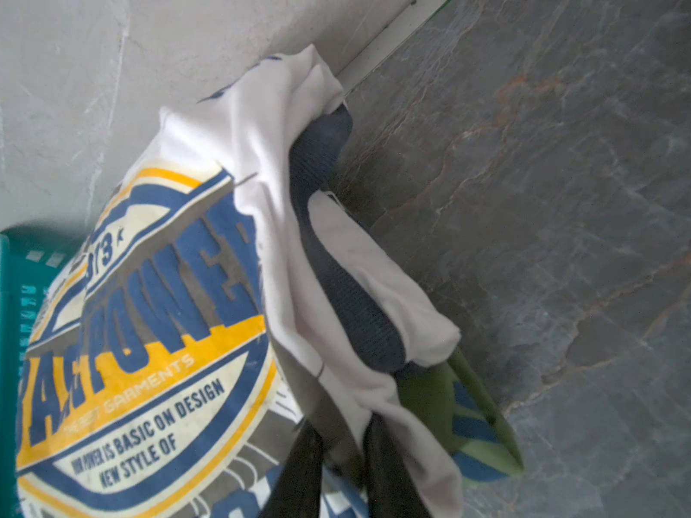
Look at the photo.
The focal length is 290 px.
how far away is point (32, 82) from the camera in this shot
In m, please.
0.162 m
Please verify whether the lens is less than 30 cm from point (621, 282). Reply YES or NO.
YES
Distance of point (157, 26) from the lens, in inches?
6.1 in
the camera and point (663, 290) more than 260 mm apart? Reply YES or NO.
NO
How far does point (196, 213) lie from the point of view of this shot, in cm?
11.2 cm
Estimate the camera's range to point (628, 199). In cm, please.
11.8 cm
